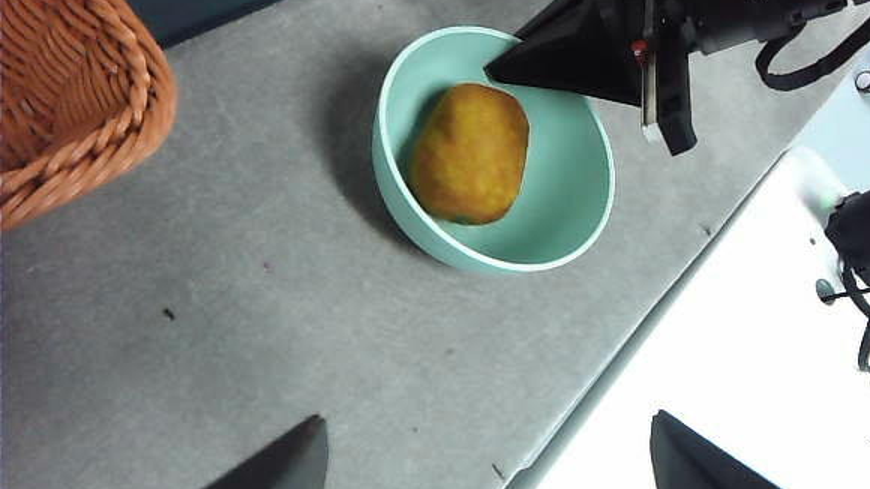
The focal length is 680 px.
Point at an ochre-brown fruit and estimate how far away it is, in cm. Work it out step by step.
Position in the image: (468, 152)
Opposite edges: (454, 221), (485, 86)
Size in pixels = √((485 − 454)² + (221 − 86)²) = 139 px
Physical size ≈ 6.6 cm
Distance from the camera = focal length × physical size ÷ size in pixels = 680 × 6.6 ÷ 139 = 32.3 cm
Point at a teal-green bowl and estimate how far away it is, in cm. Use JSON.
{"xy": [578, 215], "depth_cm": 33.4}
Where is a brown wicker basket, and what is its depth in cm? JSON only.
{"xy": [60, 74], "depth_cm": 25.1}
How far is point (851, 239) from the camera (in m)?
0.479
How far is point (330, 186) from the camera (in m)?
0.323
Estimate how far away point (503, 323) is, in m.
0.346
